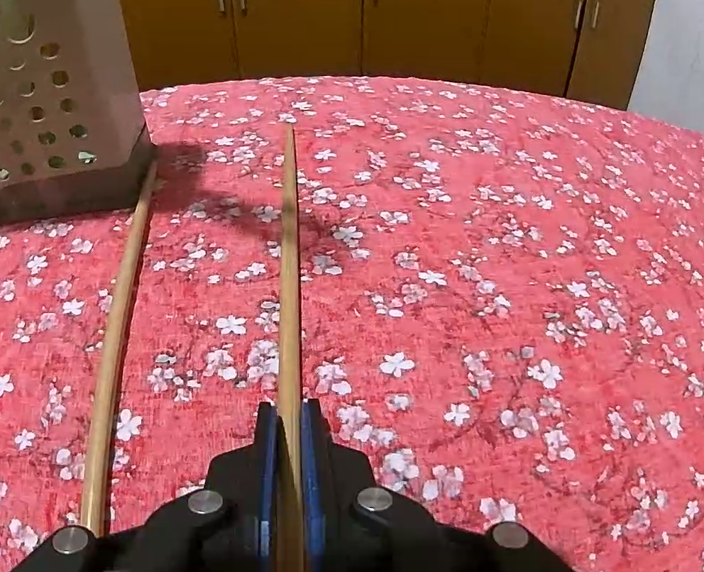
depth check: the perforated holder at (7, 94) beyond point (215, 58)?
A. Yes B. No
B
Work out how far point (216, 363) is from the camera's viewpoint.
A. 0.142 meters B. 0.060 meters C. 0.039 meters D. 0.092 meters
A
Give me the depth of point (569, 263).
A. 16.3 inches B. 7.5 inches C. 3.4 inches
B
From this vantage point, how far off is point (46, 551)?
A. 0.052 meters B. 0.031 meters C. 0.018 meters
A
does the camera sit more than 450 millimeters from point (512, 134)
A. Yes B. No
B
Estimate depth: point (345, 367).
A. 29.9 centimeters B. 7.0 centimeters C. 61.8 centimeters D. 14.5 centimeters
D
